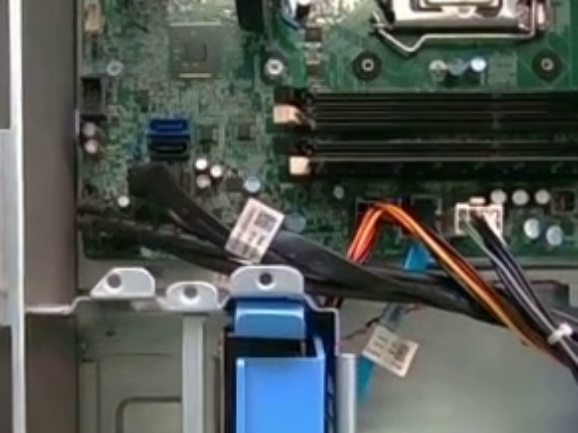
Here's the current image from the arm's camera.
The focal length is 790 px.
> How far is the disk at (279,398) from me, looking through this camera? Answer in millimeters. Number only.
184
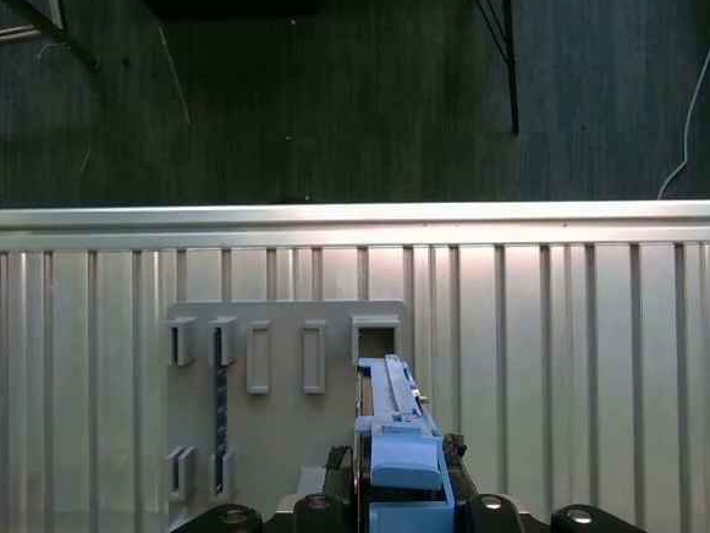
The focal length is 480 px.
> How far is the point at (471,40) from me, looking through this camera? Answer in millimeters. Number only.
1251
